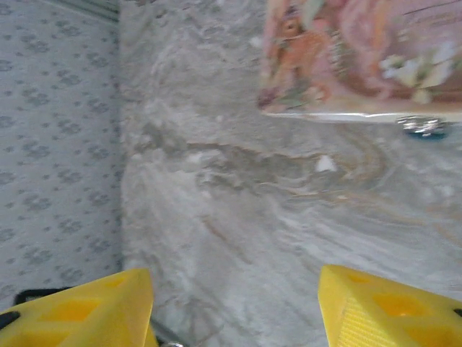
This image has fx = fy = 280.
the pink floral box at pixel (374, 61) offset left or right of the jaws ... 88 millimetres right
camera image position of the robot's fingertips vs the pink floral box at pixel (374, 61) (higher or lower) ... lower
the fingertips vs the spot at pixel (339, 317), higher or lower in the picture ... higher
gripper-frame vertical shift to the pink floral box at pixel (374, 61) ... 61 millimetres up
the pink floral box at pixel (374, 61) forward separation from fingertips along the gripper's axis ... 117 millimetres
